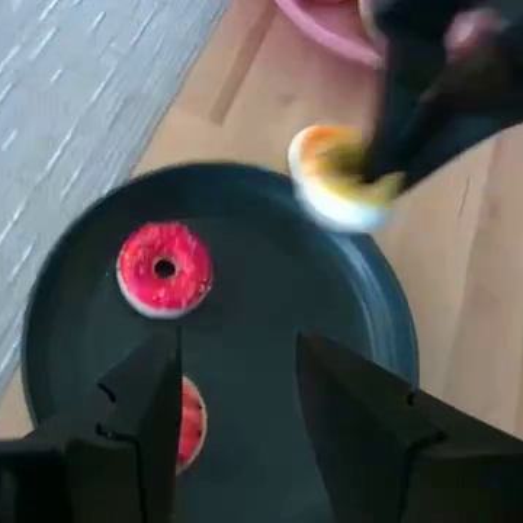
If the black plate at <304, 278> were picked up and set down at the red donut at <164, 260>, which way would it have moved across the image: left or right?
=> left
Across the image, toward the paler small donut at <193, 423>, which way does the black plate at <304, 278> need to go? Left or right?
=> left
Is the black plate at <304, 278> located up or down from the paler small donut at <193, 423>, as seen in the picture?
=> up
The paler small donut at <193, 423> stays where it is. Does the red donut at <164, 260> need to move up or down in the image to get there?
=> down
